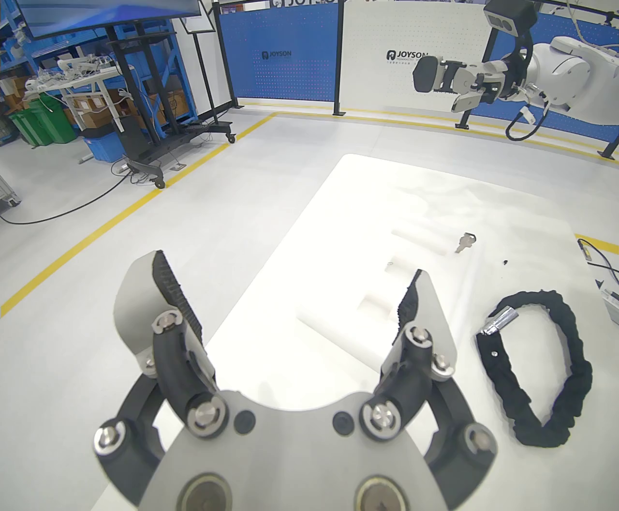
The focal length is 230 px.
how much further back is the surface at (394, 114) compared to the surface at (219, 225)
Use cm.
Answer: 122.3cm
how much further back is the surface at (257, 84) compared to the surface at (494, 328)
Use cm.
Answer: 266.9cm
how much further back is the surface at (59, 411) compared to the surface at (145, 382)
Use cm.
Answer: 66.0cm
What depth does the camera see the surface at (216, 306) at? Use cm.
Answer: 102.7cm
